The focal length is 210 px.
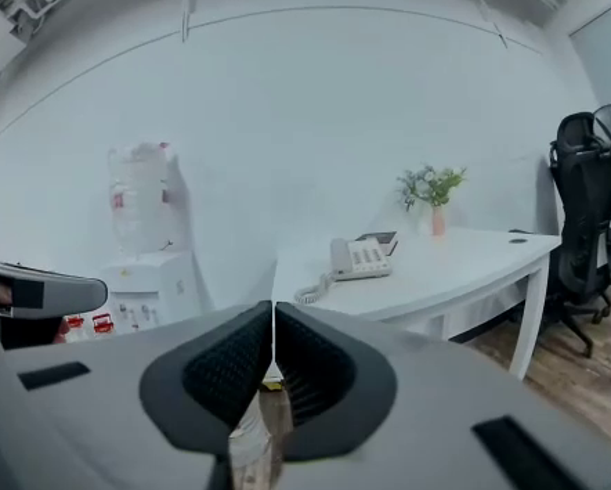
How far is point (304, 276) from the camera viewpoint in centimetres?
66.4

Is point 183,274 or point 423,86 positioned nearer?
point 183,274

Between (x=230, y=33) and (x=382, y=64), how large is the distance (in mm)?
900

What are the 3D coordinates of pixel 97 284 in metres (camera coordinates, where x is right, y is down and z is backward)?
(-0.178, 0.044, -0.133)

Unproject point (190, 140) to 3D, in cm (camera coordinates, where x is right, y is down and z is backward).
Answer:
(-57.2, -51.2, -85.5)

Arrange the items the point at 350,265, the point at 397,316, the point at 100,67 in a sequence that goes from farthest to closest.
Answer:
the point at 100,67 → the point at 350,265 → the point at 397,316

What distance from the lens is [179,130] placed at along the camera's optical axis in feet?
2.749

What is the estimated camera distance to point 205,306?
989mm

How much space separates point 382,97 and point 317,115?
0.383 metres

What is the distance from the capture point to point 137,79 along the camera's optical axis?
739 mm

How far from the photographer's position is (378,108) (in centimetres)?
93.1

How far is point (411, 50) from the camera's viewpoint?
2.942 ft

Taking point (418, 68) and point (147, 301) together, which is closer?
point (147, 301)

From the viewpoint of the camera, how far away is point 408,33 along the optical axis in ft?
2.877

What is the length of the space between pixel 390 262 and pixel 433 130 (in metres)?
0.846

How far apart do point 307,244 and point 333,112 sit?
0.663 meters

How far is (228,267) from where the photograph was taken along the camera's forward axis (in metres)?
0.972

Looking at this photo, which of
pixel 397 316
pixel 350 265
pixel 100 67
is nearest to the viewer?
pixel 397 316

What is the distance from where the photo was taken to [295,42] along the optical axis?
0.823 meters

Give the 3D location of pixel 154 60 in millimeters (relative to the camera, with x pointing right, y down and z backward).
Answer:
(-873, -1068, -730)

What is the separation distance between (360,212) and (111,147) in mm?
1422

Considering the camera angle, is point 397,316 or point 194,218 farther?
point 194,218

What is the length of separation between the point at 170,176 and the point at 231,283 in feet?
2.036
